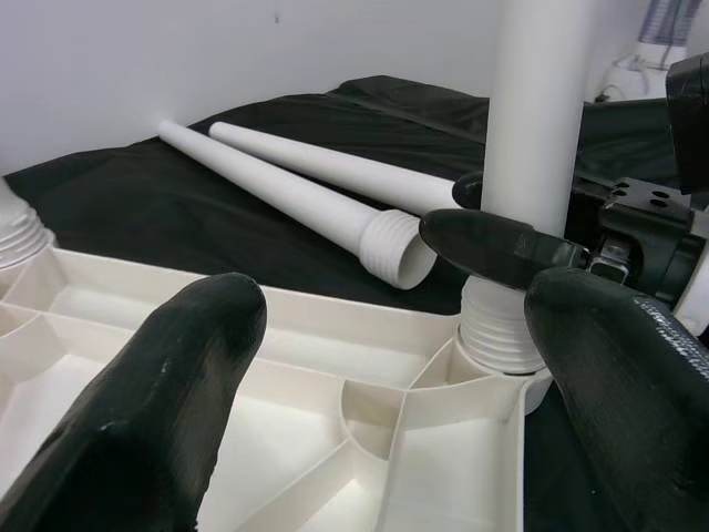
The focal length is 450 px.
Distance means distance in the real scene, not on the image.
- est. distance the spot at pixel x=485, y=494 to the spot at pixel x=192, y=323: 181 mm.
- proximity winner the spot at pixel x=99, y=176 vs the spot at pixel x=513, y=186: The spot at pixel x=513, y=186.
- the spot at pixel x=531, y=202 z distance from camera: 186 mm.
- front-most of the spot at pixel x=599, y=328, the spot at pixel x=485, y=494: The spot at pixel x=599, y=328.
